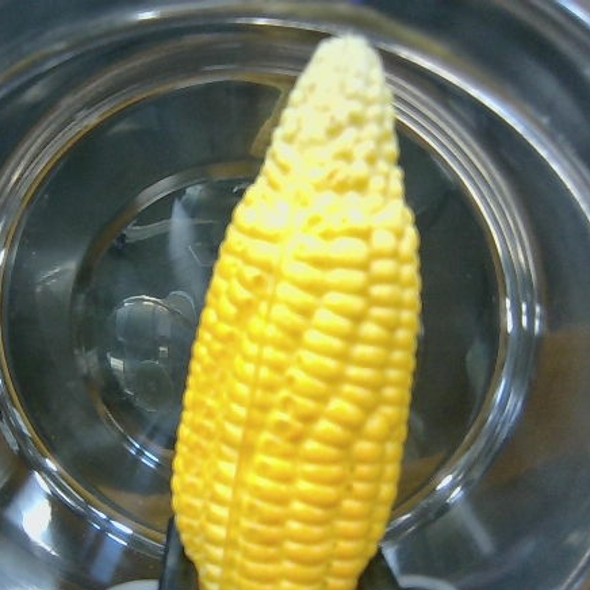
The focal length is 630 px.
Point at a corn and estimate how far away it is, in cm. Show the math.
Position in the image: (291, 433)
Opposite edges: (200, 329), (413, 365)
Size in pixels = √((413 - 200)² + (365 - 329)²) = 216 px
Actual size ≈ 4.0 cm
Depth = focal length × actual size / size in pixels = 630 × 4.0 / 216 = 11.7 cm
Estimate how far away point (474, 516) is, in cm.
21.2
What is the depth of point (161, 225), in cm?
23.4
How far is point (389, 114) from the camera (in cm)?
10.3
